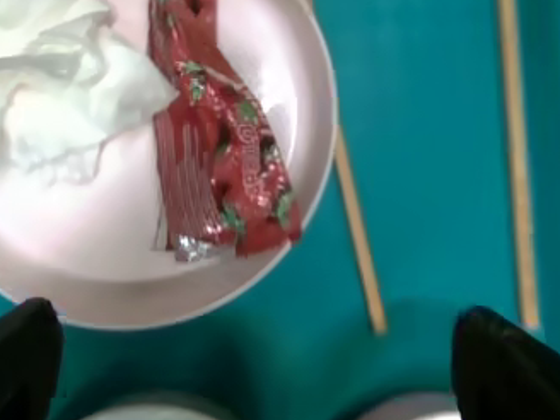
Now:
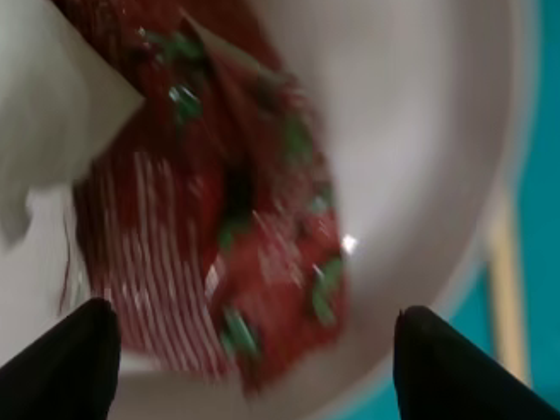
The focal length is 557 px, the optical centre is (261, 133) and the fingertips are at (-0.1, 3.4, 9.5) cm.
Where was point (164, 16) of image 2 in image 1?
[185, 55]
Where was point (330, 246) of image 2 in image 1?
[283, 184]
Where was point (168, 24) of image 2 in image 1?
[187, 58]
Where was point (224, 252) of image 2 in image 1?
[218, 164]
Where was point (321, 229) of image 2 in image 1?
[276, 172]
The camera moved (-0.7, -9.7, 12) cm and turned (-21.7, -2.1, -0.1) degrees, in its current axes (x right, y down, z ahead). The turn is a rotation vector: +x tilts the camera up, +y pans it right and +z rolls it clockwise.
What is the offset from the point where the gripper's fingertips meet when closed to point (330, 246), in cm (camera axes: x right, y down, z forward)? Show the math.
In image 1: (283, 184)
Lens distortion: small
With the camera's turn undone = (283, 184) rotated by (21.7, 2.1, 0.1) degrees = (305, -32)
Shift in y = -32 − 246 = -278 px
Pixels from centre = -32 − 133 = -165 px
Depth = (focal length × move down − pixels from centre × move ahead) / shift = (557 × (-9.7) − (-165) × 12) / (-278) = (-5402.9 − (-1980)) / (-278) = -3422.9 / (-278) = 12.3 cm
Right of the camera = (x − centre x) × depth / focal length = (330 − 261) × 12.3 / 557 = 1.5 cm
Down from the camera = (y − centre y) × depth / focal length = (246 − 133) × 12.3 / 557 = 2.5 cm
Offset = (right, down, depth) − fingertips = (1.5, 2.5, 12.3) − (-0.1, 3.4, 9.5) = (1.6, -0.9, 2.8) cm
Would the fingertips close on that exact spot? no
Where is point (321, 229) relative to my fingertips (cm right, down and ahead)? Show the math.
In image 1: (276, 172)
Lens distortion: small
With the camera's turn undone = (276, 172) rotated by (21.7, 2.1, 0.1) degrees = (298, -45)
Shift in y = -45 − 229 = -274 px
Pixels from centre = -45 − 133 = -178 px
Depth = (focal length × move down − pixels from centre × move ahead) / shift = (557 × (-9.7) − (-178) × 12) / (-274) = (-5402.9 − (-2136)) / (-274) = -3266.9 / (-274) = 11.9 cm
Right of the camera = (x − centre x) × depth / focal length = (321 − 261) × 11.9 / 557 = 1.3 cm
Down from the camera = (y − centre y) × depth / focal length = (229 − 133) × 11.9 / 557 = 2.1 cm
Offset = (right, down, depth) − fingertips = (1.3, 2.1, 11.9) − (-0.1, 3.4, 9.5) = (1.4, -1.3, 2.4) cm
Would the fingertips close on that exact spot? no
